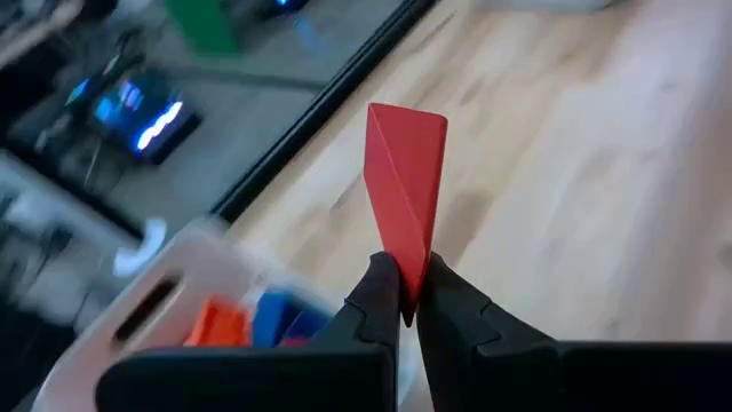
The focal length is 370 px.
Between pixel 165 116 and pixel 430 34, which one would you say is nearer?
pixel 430 34

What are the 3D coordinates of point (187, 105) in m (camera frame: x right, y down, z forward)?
(-1.226, -0.693, 2.472)

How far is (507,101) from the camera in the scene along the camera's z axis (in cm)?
34.6

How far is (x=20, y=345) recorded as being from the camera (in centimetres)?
150.2

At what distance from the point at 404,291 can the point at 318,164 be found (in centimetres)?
30.9

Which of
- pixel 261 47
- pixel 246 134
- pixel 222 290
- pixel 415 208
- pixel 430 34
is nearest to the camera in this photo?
pixel 415 208

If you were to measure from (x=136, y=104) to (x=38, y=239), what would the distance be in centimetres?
113.3

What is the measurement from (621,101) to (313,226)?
0.277m

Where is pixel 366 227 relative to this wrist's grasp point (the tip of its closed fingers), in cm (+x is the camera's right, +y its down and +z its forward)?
(-1.3, -0.4, 20.3)

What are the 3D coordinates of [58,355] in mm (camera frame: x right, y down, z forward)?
(-1375, 647, 1621)

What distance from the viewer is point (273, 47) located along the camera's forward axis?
286.4 cm

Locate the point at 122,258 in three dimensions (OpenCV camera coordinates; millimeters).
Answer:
(-1275, 253, 1897)

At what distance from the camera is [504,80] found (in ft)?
1.197

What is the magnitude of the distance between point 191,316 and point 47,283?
2.489m

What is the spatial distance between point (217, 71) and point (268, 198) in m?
3.035

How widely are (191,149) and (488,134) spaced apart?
237.7 centimetres

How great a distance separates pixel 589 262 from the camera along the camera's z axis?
0.229 metres

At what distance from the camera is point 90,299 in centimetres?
182.4

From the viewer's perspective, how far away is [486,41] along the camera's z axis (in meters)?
0.416

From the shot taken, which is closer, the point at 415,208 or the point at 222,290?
the point at 415,208

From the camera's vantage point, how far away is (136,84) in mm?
2302

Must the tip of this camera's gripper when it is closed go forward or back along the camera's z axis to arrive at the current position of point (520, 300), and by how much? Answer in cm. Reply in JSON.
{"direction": "forward", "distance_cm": 12.1}

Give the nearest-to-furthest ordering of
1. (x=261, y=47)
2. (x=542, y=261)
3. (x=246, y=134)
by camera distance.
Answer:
(x=542, y=261) → (x=246, y=134) → (x=261, y=47)

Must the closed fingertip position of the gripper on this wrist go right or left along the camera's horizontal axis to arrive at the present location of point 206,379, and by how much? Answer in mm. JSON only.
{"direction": "left", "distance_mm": 26}

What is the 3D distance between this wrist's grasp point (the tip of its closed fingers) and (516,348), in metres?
0.057

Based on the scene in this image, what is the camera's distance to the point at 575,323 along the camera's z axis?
21.1cm

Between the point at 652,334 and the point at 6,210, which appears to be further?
the point at 6,210
